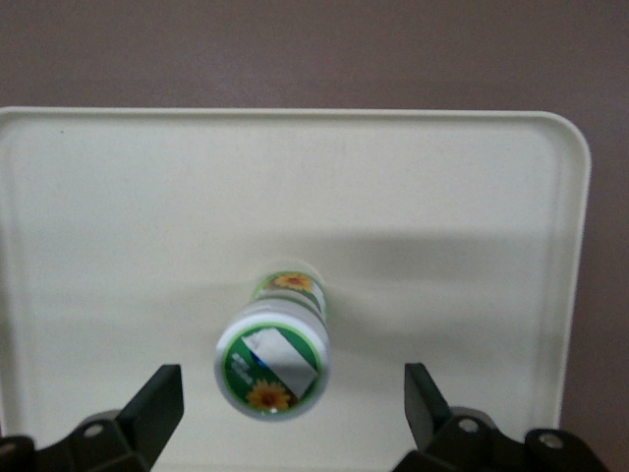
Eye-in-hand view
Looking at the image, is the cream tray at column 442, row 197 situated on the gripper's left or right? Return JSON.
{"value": "right"}
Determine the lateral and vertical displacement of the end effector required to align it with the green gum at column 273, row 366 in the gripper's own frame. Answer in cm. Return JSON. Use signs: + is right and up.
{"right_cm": -0.8, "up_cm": 0.5}
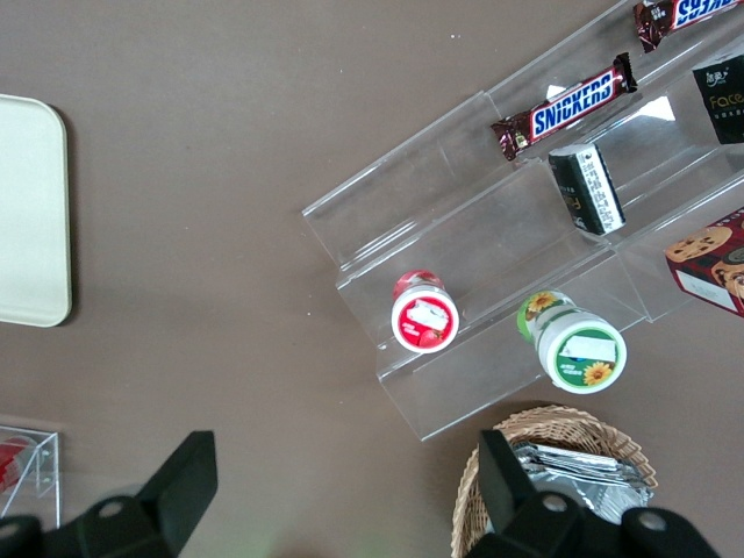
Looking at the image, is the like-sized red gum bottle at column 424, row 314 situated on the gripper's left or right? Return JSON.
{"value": "right"}
